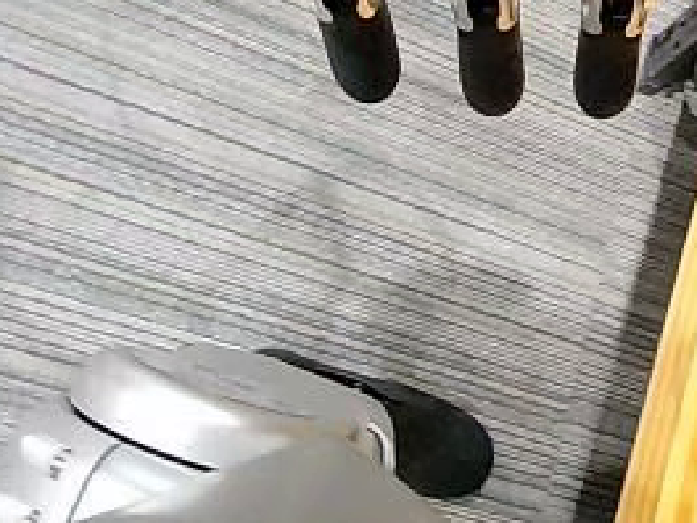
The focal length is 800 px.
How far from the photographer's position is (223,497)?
0.159m

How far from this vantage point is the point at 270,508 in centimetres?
15.2

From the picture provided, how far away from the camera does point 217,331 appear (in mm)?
589

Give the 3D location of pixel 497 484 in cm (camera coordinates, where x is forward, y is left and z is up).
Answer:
(59.0, -11.1, -16.6)

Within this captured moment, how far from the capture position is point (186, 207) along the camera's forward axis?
1.954 feet

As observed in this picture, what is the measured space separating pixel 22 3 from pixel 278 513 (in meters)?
0.543

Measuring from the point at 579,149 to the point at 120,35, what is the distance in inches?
13.50

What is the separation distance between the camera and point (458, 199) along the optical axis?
1.977ft

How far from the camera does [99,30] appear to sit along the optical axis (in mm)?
604

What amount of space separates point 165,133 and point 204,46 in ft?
0.228

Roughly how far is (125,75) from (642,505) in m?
0.447

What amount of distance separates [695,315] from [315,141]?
0.309m

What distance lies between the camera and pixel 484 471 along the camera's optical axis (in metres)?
0.584

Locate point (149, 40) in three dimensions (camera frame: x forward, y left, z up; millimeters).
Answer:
(605, 135, 156)

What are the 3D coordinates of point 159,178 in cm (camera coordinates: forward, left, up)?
(59.6, 12.5, 5.9)

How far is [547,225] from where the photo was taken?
0.605 m

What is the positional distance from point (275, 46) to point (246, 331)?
0.208m

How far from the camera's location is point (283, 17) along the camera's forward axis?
610 millimetres
